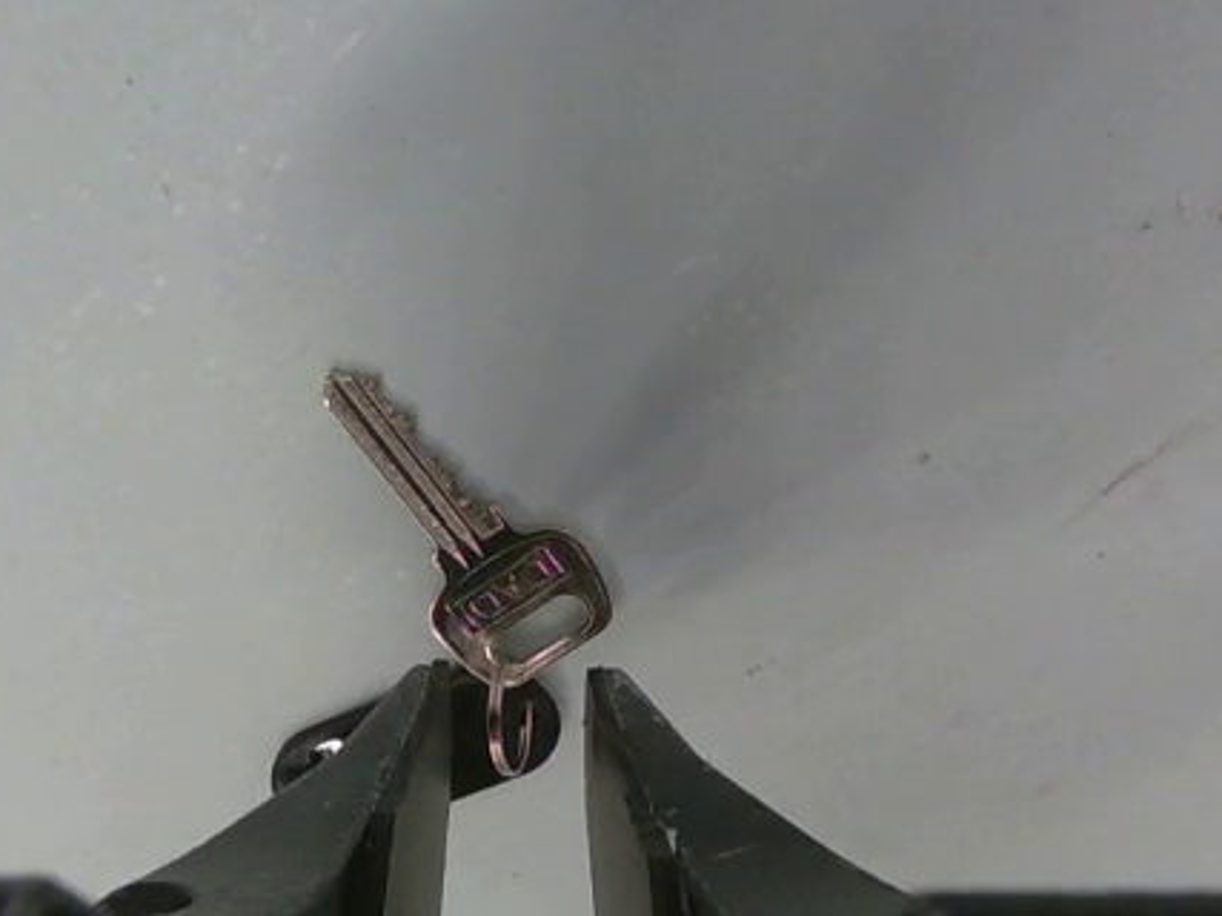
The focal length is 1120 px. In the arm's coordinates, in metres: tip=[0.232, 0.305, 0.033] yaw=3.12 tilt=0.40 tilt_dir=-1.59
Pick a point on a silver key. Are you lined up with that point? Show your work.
Silver key: pixel (502, 571)
Going straight down, the gripper lands at: (517, 643)
Offset right in the picture ≈ -0.001 m
Offset up in the picture ≈ 0.010 m
Picture right, in the arm's axes = (cos(yaw), sin(yaw)) = (cos(3.12), sin(3.12)) = (-1.000, 0.022)
Picture up, in the arm's axes = (-sin(yaw), cos(yaw)) = (-0.022, -1.000)
Move = offset right × picture right + offset up × picture up = -0.001 × (-1.000, 0.022) + 0.010 × (-0.022, -1.000) = (0.001, -0.010) m
New position = tip + move = (0.232, 0.305) + (0.001, -0.010) = (0.233, 0.295) m
Distance to move = √(0.001² + (-0.010)²) = 0.010 m
Lined up (within 0.02 m)? 0.010 < 0.02, so yes
